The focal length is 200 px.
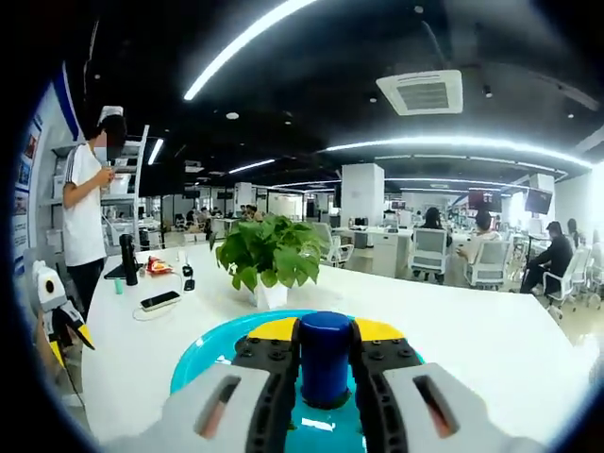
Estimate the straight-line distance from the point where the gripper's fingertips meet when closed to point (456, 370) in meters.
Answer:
0.403

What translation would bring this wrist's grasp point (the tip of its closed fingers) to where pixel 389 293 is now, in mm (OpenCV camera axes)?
(275, 198, 611)

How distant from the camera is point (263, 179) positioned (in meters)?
5.658

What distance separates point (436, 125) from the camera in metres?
2.576

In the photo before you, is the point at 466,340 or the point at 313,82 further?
the point at 313,82

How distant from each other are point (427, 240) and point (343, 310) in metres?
2.110

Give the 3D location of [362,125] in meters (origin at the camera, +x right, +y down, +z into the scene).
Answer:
(0.786, -1.865, 3.095)

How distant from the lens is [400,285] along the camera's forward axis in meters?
0.812

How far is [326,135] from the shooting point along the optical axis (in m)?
3.651

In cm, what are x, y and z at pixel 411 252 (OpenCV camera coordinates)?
(125.2, 29.5, 244.2)

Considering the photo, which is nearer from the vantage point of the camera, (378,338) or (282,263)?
(378,338)

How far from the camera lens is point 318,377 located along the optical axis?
95 millimetres

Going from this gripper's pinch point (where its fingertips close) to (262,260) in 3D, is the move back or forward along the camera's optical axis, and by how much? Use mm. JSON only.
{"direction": "forward", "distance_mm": 408}

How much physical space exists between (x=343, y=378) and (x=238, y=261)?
0.522 meters

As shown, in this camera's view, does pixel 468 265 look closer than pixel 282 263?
No

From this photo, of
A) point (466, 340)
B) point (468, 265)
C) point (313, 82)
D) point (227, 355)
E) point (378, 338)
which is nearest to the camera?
point (378, 338)

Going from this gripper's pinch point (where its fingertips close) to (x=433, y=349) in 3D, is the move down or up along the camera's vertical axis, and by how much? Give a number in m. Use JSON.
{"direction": "down", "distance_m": 0.237}

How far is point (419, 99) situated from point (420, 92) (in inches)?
6.13

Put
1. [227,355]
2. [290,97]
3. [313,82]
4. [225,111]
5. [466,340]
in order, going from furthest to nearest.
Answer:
[225,111], [290,97], [313,82], [466,340], [227,355]

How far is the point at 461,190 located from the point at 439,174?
2.858 feet

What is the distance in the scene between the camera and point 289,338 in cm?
8.2

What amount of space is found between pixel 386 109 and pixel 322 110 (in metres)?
1.003

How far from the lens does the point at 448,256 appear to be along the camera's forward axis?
2254mm

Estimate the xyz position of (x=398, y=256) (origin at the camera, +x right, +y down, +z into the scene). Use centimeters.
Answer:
(128.2, 41.2, 297.2)

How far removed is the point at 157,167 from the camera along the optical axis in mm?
1621

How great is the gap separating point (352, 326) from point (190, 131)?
14.535 ft

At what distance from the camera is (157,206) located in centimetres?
453.5
